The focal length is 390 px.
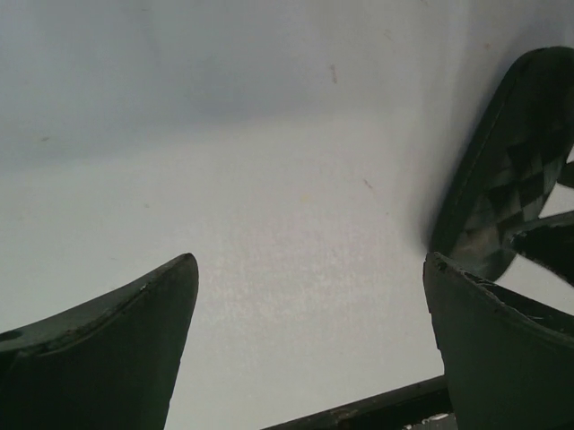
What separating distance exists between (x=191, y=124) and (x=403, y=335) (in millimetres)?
211

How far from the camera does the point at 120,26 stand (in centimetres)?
19.1

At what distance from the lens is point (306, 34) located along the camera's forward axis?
211 millimetres

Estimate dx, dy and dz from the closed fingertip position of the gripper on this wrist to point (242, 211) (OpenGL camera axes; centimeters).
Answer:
(-3.5, 2.0, -8.1)

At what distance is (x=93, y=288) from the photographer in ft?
0.73

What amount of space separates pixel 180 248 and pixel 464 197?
7.16 inches

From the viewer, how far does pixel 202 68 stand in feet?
0.67

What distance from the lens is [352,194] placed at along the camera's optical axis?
244 mm

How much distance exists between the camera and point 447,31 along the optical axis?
22.9 centimetres

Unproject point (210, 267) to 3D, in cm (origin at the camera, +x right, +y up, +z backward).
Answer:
(-4.6, -3.1, -23.5)

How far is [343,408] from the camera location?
0.29 metres

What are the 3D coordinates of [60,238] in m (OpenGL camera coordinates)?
(-0.119, -0.013, -0.211)

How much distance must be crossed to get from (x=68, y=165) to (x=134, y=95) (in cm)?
4.9

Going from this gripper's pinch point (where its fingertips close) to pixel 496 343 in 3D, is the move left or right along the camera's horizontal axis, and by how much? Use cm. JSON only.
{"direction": "right", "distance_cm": 4.0}

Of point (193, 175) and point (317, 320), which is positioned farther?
point (317, 320)

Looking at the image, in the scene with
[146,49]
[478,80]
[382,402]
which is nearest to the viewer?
[146,49]

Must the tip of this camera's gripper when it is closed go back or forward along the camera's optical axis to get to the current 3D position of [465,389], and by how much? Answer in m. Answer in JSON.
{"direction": "back", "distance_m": 0.045}

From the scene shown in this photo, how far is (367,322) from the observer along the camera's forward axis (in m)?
0.27

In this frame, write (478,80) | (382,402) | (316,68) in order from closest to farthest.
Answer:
1. (316,68)
2. (478,80)
3. (382,402)

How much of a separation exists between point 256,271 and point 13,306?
13.1 centimetres

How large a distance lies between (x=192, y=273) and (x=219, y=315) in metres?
0.11

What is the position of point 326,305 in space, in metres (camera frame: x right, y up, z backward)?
(0.027, -0.062, -0.262)

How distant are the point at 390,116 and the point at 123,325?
0.642 feet

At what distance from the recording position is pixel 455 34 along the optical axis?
0.23 meters

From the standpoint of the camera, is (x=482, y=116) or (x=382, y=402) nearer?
(x=482, y=116)

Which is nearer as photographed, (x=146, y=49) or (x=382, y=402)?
(x=146, y=49)

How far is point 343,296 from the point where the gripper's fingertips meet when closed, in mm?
124
